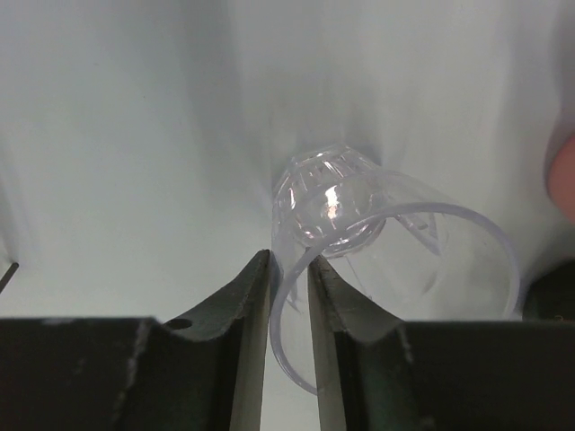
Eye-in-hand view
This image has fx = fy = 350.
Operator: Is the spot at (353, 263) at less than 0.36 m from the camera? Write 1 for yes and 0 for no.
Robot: 1
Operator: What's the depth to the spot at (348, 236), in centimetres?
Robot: roughly 19.0 cm
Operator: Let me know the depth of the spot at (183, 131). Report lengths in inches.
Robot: roughly 6.6 in
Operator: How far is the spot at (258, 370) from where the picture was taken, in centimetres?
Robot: roughly 10.3 cm
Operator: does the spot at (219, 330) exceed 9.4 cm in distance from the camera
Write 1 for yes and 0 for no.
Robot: 0
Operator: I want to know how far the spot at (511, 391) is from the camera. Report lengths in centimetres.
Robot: roughly 3.1 cm
